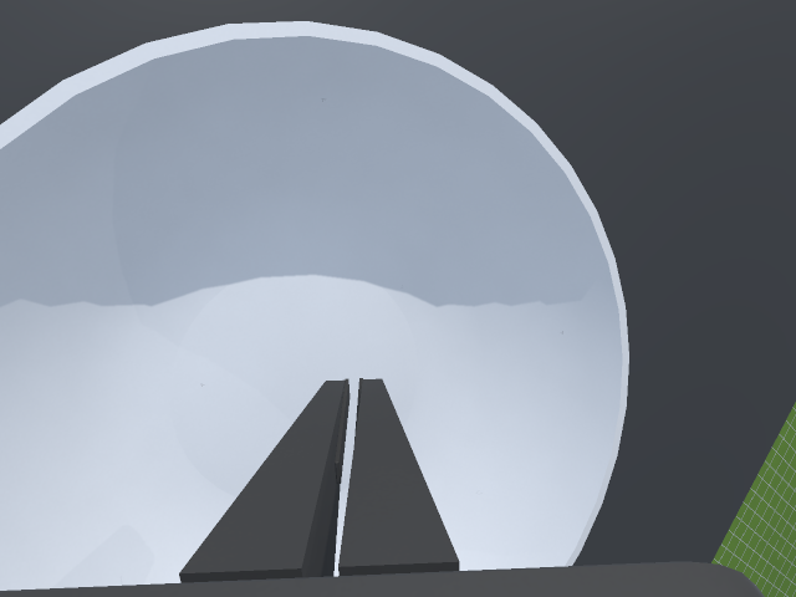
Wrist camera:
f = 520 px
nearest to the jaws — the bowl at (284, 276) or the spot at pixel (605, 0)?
The bowl at (284, 276).
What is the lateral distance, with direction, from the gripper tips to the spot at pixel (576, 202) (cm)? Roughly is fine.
6 cm right.
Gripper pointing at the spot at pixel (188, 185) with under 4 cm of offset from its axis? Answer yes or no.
No.
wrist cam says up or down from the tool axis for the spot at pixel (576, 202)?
Up.
